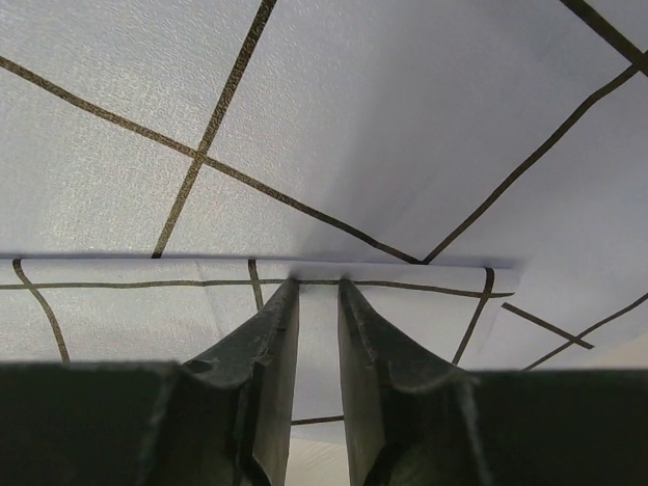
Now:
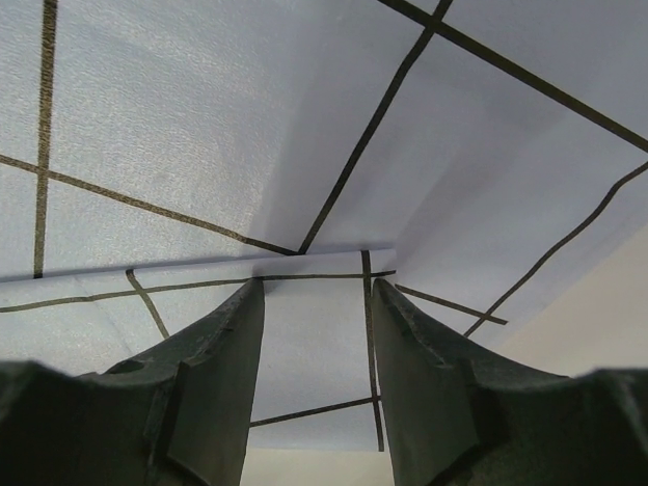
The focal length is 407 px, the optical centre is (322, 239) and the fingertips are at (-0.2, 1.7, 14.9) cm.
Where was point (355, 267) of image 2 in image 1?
[476, 285]
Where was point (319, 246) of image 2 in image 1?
[444, 258]
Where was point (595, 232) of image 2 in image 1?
out of view
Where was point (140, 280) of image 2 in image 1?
[260, 271]
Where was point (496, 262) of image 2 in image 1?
[606, 290]
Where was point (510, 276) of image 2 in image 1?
[611, 306]
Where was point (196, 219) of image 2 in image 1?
[335, 219]
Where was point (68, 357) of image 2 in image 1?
[159, 338]
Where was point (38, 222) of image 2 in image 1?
[176, 205]
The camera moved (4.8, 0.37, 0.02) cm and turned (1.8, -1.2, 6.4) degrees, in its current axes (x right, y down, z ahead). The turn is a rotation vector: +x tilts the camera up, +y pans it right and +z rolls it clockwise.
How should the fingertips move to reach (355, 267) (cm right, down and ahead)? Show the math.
In image 1: (476, 285)
Lens distortion: small
Without the rotation = (476, 285) rotated by (-1.8, 1.2, -6.4) degrees = (491, 280)
Shift in x = 491 - 355 = 136 px
Pixels from centre = 491 - 322 = 169 px
Depth = (focal length * move right - pixels from centre * move ahead) / shift = (407 * 4.8 - 169 * 0.02) / 136 = (1953.6 - 3.38) / 136 = 1950.22 / 136 = 14.3 cm
Right of the camera = (x - centre x) * depth / focal length = (355 - 322) * 14.3 / 407 = 1.2 cm
Down from the camera = (y - centre y) * depth / focal length = (267 - 239) * 14.3 / 407 = 1.0 cm
Offset = (right, down, depth) - fingertips = (1.2, 1.0, 14.3) - (-0.2, 1.7, 14.9) = (1.4, -0.7, -0.6) cm
Between the fingers? yes
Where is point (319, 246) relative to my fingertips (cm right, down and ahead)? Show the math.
In image 1: (444, 258)
Lens distortion: small
Without the rotation = (444, 258) rotated by (-1.8, 1.2, -6.4) degrees = (456, 257)
Shift in x = 456 - 319 = 137 px
Pixels from centre = 456 - 322 = 134 px
Depth = (focal length * move right - pixels from centre * move ahead) / shift = (407 * 4.8 - 134 * 0.02) / 137 = (1953.6 - 2.68) / 137 = 1950.92 / 137 = 14.2 cm
Right of the camera = (x - centre x) * depth / focal length = (319 - 322) * 14.2 / 407 = -0.1 cm
Down from the camera = (y - centre y) * depth / focal length = (246 - 239) * 14.2 / 407 = 0.2 cm
Offset = (right, down, depth) - fingertips = (-0.1, 0.2, 14.2) - (-0.2, 1.7, 14.9) = (0.1, -1.5, -0.7) cm
Between the fingers? maybe
